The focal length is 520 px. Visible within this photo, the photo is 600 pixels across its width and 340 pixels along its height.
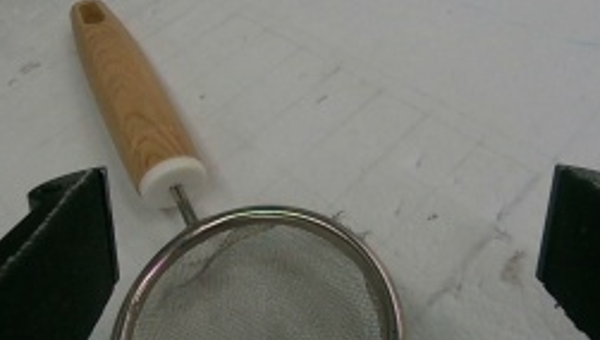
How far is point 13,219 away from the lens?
6.25 inches

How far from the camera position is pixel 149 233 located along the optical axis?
6.07 inches

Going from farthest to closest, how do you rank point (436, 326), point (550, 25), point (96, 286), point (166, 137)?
1. point (550, 25)
2. point (166, 137)
3. point (436, 326)
4. point (96, 286)

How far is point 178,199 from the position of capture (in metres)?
0.15

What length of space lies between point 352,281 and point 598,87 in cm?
11.1

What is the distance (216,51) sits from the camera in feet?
0.68

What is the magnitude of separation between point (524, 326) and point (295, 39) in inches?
5.24

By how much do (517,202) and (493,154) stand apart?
0.061ft

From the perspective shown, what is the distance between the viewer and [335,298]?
140mm

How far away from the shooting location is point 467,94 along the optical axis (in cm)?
18.4

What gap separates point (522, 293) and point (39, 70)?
7.65 inches

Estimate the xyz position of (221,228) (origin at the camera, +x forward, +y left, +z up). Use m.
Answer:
(0.146, 0.023, -0.017)

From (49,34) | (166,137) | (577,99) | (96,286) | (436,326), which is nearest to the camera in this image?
(96,286)

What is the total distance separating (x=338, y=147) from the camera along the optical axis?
17.3 centimetres

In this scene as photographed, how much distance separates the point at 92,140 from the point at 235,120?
2.01 inches

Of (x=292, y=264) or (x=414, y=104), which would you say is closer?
(x=292, y=264)

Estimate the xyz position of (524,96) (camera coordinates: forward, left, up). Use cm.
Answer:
(18.1, -7.6, 2.5)

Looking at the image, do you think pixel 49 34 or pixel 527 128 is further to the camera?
pixel 49 34

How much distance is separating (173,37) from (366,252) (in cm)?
12.9

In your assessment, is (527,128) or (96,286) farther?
(527,128)

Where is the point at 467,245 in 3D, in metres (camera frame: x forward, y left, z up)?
(0.147, -0.046, -0.021)

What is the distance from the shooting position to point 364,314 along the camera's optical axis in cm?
13.6

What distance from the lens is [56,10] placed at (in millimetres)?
237
